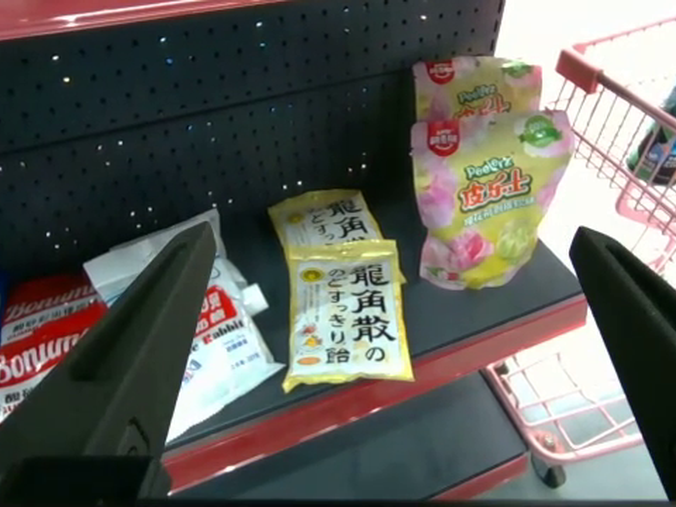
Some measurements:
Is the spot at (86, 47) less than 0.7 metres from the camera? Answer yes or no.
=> Yes.
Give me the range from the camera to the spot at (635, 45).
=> 0.611 metres.
